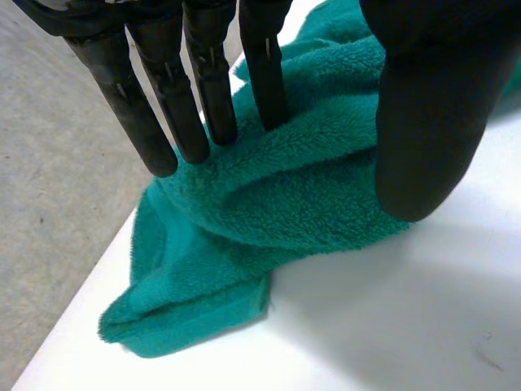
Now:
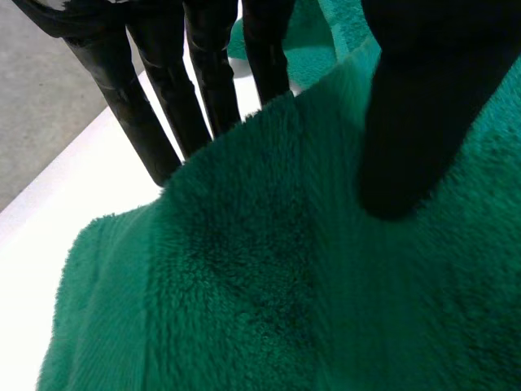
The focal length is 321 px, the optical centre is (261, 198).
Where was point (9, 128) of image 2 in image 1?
[79, 202]
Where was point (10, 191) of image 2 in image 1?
[87, 264]
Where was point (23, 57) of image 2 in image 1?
[85, 132]
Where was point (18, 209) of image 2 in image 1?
[98, 282]
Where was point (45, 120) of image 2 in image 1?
[110, 188]
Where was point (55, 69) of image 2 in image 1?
[114, 137]
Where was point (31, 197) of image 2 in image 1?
[108, 267]
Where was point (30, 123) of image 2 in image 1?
[97, 193]
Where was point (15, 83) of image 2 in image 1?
[80, 158]
